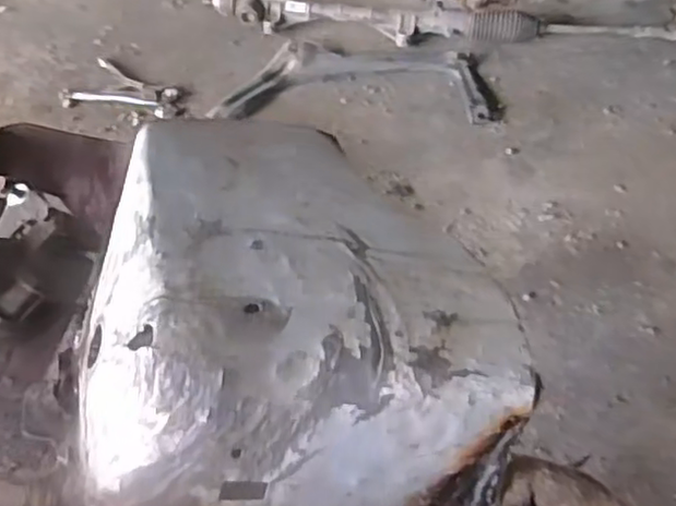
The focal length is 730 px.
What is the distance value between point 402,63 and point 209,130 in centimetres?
116.8

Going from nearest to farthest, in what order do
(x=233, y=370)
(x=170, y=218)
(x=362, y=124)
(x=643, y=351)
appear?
(x=233, y=370)
(x=170, y=218)
(x=643, y=351)
(x=362, y=124)

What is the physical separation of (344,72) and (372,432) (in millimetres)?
1259

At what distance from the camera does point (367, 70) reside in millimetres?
1481

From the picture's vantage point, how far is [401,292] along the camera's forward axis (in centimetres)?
32.9

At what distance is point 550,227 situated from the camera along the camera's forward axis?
1208mm

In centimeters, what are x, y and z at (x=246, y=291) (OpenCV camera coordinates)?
(-3.9, 1.7, 30.3)

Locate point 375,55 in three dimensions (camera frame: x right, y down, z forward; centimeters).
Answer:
(7.2, -40.5, 151.4)

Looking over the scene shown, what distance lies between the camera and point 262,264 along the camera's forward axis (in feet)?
1.035

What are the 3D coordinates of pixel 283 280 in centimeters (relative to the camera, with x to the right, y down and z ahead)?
(-2.4, 1.2, 31.3)

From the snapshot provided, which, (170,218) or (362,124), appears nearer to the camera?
(170,218)

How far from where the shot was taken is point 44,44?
1.546 m

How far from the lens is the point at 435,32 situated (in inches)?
59.73

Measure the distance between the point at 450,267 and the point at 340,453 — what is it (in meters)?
0.108

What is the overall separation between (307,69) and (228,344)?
1.260 m

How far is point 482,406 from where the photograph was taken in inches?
12.24

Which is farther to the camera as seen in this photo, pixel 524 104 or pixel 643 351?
pixel 524 104

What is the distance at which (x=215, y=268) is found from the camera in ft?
1.006

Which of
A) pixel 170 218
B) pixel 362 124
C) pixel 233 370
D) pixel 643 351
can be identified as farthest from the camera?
pixel 362 124

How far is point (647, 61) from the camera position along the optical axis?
1496mm

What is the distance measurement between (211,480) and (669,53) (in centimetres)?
148.7

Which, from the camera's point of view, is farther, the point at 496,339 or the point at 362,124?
the point at 362,124

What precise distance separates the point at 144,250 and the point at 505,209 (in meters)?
0.998
